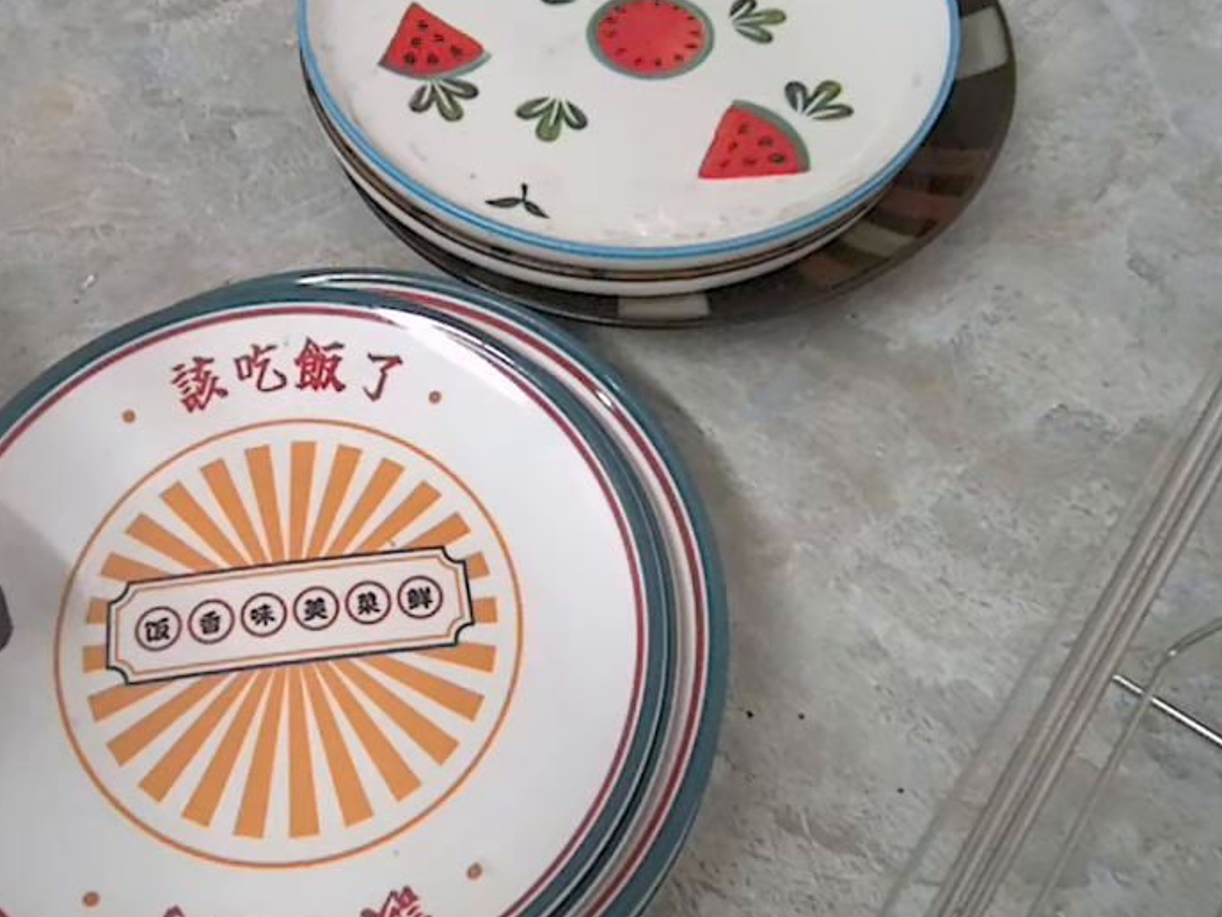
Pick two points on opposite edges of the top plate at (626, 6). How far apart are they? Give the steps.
Actual size ≈ 20.4 cm
Opposite edges: (302, 32), (958, 32)
Size in the image = 958 − 302 = 656 px
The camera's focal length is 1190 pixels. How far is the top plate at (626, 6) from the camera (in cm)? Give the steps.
Distance = focal length × actual size ÷ size in the image = 1190 × 20.4 ÷ 656 = 37.0 cm
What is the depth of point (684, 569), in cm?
28.9
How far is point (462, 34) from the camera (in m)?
0.390
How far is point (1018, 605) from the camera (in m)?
0.315
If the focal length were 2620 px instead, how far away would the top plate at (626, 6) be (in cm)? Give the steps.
Distance = focal length × actual size ÷ size in the image = 2620 × 20.4 ÷ 656 = 81.5 cm
